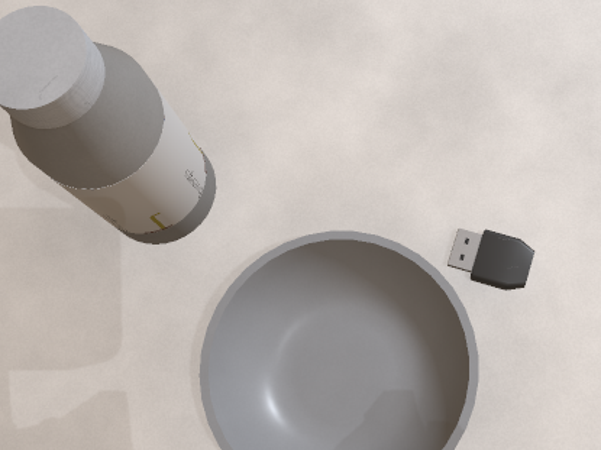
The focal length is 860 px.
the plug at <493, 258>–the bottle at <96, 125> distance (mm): 141
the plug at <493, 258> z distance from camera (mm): 299
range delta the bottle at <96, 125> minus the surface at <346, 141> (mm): -83
